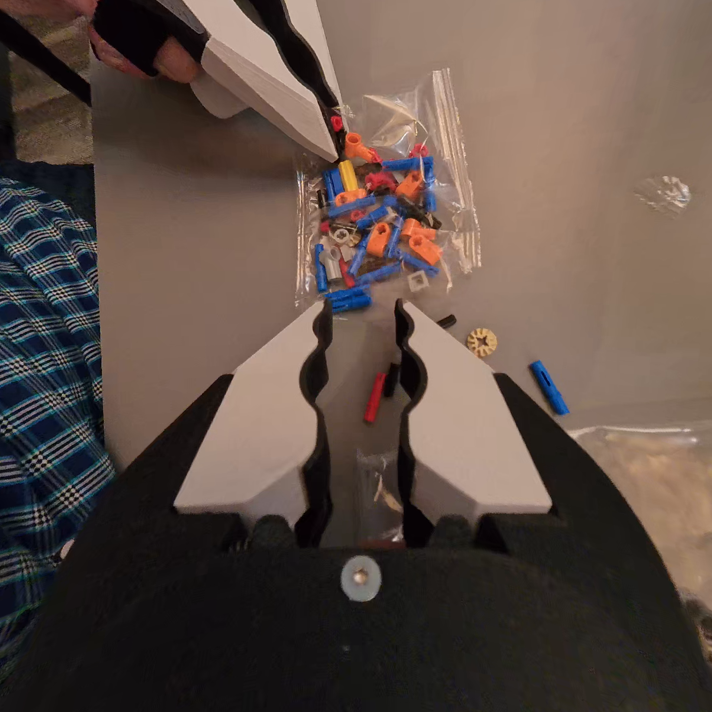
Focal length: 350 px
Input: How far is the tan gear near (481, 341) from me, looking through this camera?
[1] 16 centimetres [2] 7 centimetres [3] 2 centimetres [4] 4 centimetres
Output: [1]
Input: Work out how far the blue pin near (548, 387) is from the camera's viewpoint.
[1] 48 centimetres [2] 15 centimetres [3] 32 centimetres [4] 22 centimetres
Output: [2]
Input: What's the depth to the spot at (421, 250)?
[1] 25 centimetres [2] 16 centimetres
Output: [2]
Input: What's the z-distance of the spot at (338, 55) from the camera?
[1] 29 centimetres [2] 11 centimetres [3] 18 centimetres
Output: [3]
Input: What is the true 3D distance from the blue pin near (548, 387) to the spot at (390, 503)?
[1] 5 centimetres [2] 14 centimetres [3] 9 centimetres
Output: [3]
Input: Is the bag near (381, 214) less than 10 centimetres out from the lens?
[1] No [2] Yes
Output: [1]
